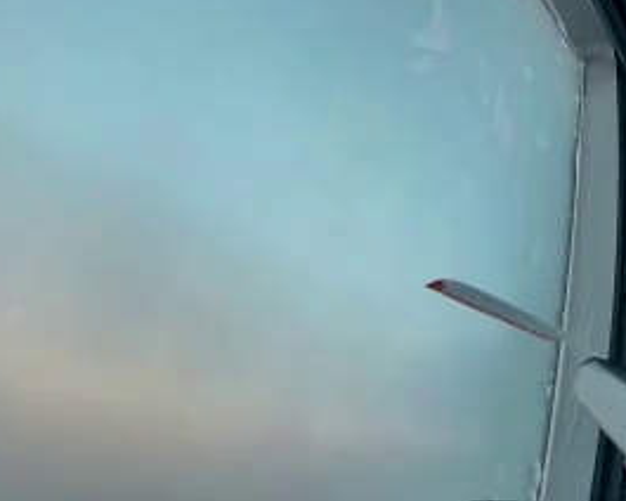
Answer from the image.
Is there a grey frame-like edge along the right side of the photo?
Yes, there is.
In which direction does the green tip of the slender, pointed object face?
The tip of the slender object is red rather than green, and it points to the left.
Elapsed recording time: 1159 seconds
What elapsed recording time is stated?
The stated elapsed recording time is 1159 seconds.
Is the point at (220, 86) more remote from the camera than the spot at (492, 308)? Answer yes or no.
no
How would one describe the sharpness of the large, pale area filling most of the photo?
Soft and hazy.
